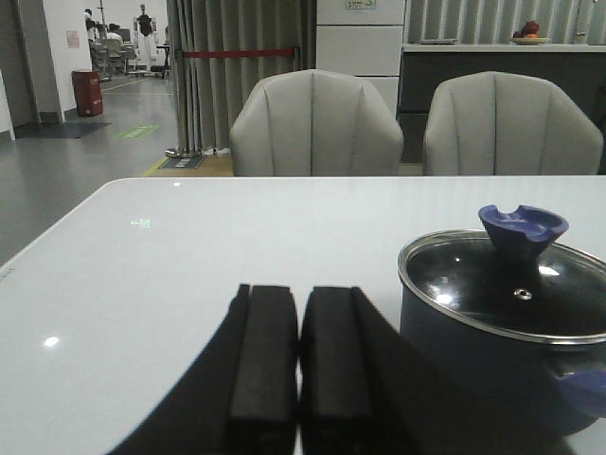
Is point <71, 308> more in the foreground than point <574, 334>?
No
Compute the depth of point <377, 116> in camera coordinates. Give it in mm.
About 1283 mm.
Of point <103, 363> and point <535, 265>, which lies nearer to the camera?
Pretty sure it's point <535, 265>.
How far away does point <208, 437> sit from the point where this was shot (mm)?
62 mm.
